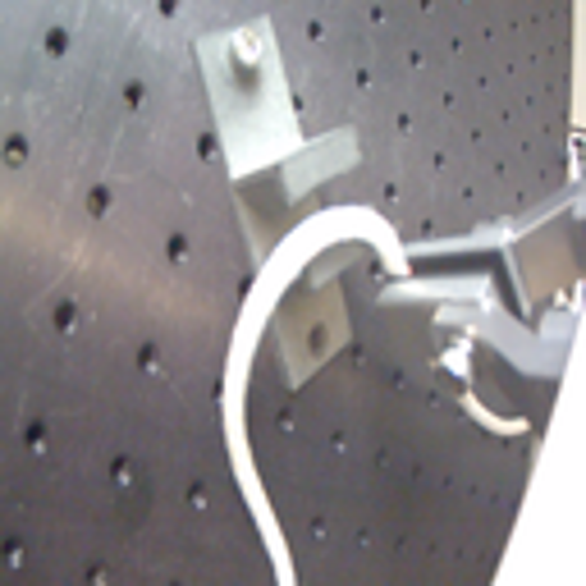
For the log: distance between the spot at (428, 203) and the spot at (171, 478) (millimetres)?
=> Around 129 mm.
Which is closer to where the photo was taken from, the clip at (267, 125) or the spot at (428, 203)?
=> The clip at (267, 125) is nearer the lens.
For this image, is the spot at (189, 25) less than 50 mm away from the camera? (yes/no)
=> No
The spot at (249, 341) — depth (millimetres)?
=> Roughly 110 mm from the viewpoint.
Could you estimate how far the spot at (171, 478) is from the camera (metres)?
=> About 0.129 m.
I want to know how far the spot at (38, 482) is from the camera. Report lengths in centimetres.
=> About 10.7 cm.
